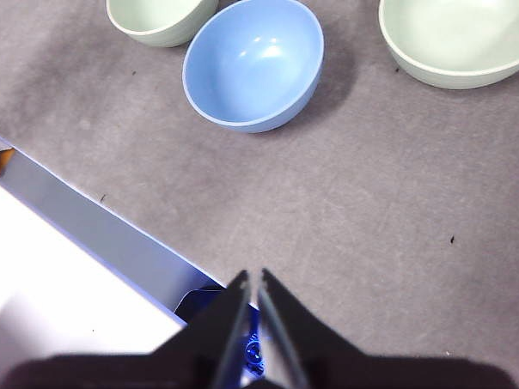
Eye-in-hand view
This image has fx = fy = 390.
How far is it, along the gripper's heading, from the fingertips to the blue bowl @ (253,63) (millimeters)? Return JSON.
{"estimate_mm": 328}
